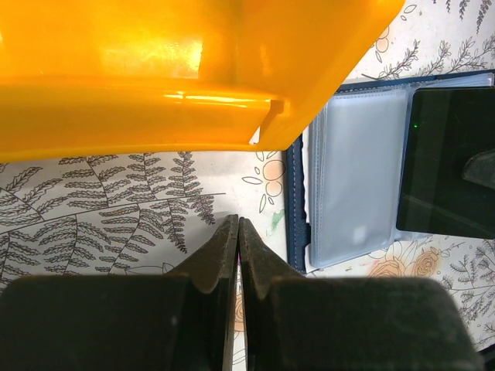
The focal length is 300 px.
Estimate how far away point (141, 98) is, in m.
0.078
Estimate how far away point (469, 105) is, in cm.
15.7
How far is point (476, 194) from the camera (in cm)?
16.9
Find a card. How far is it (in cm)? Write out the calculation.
Location: (448, 158)
Edge pixels: (445, 88), (445, 234)
Size in the image = 234 - 88 = 146 px
True size ≈ 8.7 cm
Depth = focal length * true size / size in the image = 300 * 8.7 / 146 = 17.9 cm
